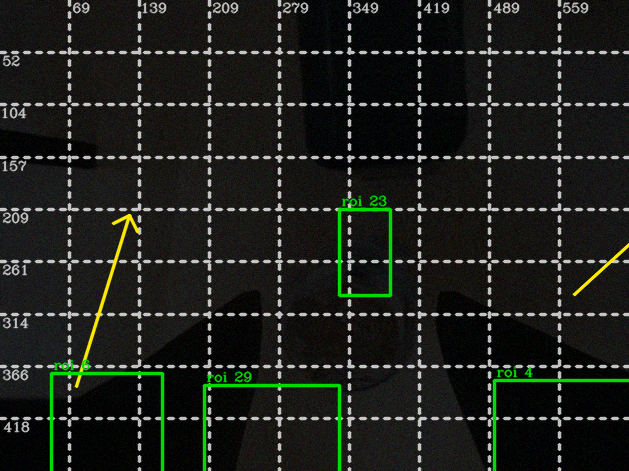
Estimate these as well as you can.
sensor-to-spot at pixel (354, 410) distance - 17.4 cm.
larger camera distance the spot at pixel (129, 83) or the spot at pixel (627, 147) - The spot at pixel (129, 83).
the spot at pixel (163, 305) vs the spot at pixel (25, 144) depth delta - 3.5 cm.
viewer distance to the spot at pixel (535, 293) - 15.4 cm.
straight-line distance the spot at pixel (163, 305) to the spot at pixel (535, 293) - 15.3 cm.
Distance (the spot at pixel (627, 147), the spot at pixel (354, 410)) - 13.9 cm.
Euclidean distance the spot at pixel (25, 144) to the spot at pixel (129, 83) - 5.0 cm.
